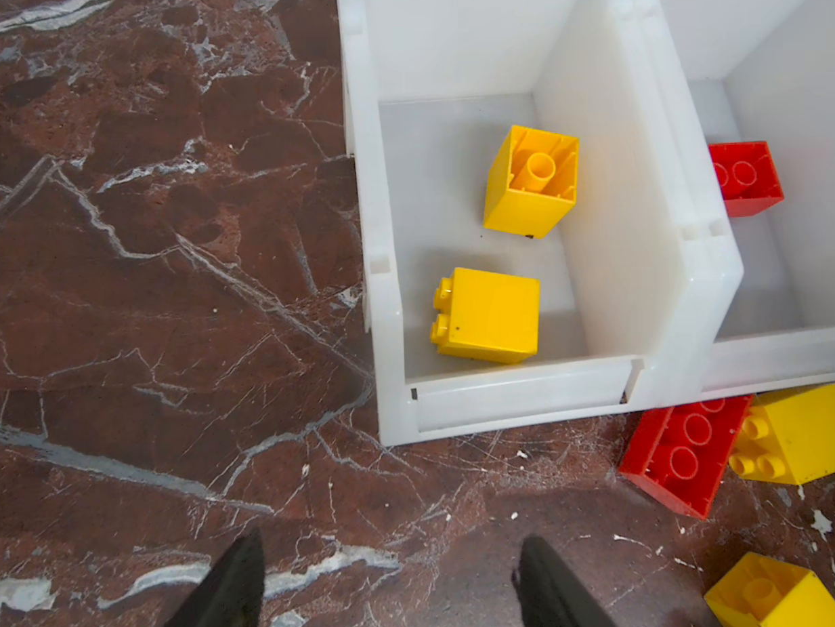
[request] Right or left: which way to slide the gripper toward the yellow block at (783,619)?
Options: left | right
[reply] right
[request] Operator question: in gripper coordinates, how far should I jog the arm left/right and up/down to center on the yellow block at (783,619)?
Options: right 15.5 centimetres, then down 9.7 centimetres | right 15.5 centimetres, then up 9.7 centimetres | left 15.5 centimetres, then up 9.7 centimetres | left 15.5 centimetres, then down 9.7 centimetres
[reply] right 15.5 centimetres, then down 9.7 centimetres
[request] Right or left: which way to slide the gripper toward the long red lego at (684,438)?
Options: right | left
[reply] right
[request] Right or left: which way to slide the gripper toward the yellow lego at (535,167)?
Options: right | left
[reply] right
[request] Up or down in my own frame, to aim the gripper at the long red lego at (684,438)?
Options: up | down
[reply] down
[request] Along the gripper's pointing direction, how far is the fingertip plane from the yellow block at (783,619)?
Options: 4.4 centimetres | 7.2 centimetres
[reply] 4.4 centimetres
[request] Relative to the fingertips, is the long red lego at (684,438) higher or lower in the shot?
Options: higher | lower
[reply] higher
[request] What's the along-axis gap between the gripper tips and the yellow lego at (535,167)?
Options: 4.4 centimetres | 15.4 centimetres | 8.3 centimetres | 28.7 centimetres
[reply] 15.4 centimetres
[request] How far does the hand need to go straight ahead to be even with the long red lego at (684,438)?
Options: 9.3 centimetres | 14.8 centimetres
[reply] 9.3 centimetres
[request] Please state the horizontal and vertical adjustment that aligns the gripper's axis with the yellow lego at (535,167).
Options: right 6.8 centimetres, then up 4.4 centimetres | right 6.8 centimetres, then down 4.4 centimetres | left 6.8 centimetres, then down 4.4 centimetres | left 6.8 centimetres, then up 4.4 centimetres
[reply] right 6.8 centimetres, then up 4.4 centimetres
